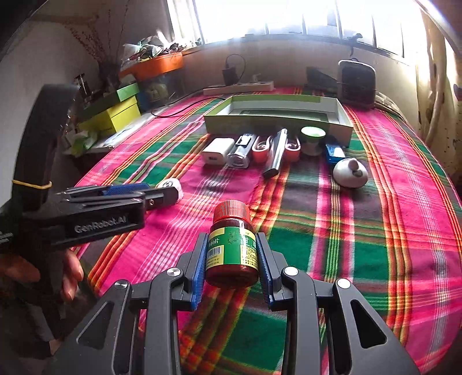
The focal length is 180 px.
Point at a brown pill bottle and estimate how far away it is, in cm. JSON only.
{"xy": [231, 263], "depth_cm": 8.6}
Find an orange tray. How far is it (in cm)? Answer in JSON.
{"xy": [143, 71], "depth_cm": 51.1}
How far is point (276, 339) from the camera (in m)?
0.083
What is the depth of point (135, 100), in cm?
53.5
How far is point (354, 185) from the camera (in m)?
0.155
